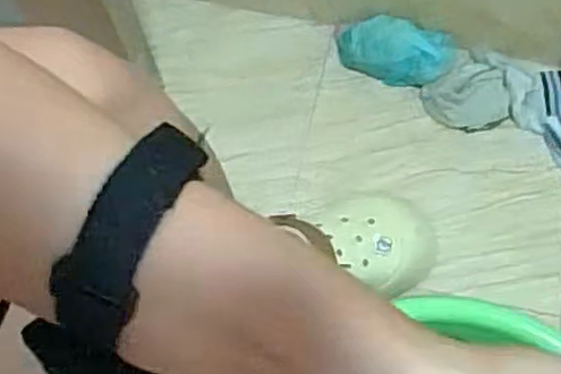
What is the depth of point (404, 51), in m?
0.841
